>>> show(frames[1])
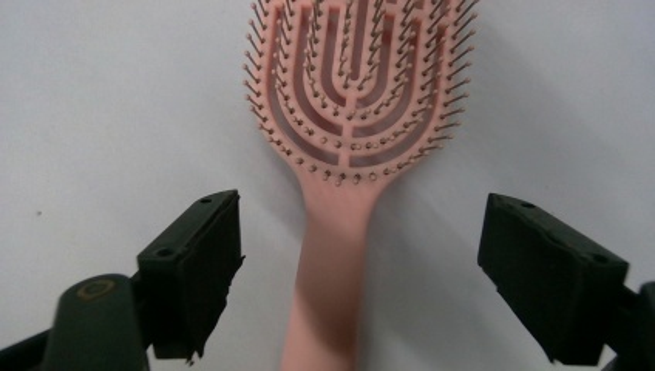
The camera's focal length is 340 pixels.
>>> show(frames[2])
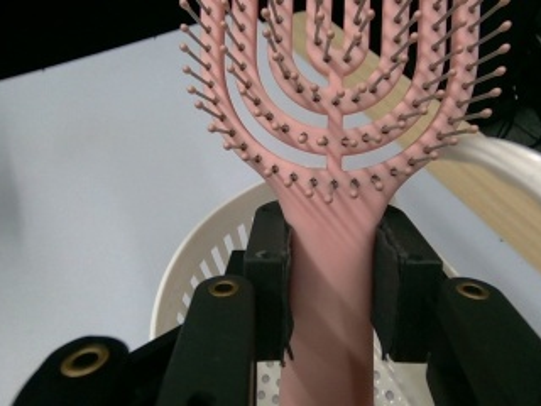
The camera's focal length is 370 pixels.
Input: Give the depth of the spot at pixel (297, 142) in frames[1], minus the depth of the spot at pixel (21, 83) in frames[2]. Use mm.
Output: -293 mm.
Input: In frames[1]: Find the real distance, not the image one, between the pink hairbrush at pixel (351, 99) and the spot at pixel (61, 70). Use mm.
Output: 111 mm.
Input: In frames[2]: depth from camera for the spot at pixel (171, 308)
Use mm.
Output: 145 mm.
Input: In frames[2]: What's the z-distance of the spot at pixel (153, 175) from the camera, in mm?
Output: 311 mm.
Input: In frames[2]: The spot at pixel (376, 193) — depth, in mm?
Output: 82 mm.
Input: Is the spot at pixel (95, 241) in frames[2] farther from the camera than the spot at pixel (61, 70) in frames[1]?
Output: Yes.
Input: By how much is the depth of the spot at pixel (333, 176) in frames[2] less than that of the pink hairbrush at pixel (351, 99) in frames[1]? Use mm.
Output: 31 mm.
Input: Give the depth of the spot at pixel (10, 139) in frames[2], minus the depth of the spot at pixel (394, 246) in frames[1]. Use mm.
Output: 220 mm.
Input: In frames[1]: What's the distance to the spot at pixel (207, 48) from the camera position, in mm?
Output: 125 mm.
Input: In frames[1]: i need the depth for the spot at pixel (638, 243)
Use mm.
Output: 128 mm.
